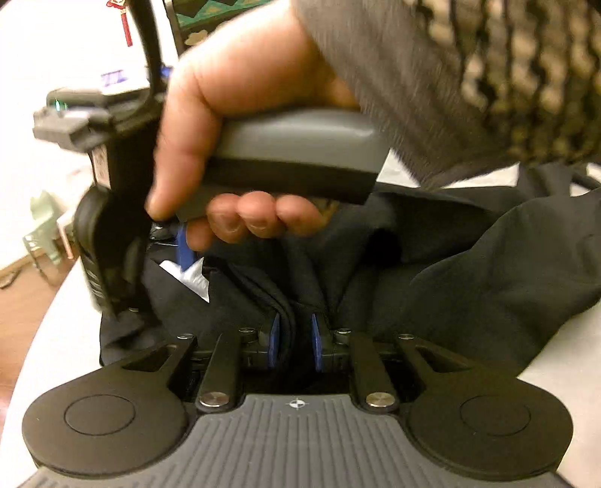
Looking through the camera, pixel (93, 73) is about 4 ft away.
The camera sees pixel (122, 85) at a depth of 4 ft.
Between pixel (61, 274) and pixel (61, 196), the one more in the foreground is pixel (61, 274).
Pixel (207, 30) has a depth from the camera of 4 ft.
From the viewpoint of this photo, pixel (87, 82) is 4 ft away.
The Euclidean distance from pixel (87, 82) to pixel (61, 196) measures 3 ft.
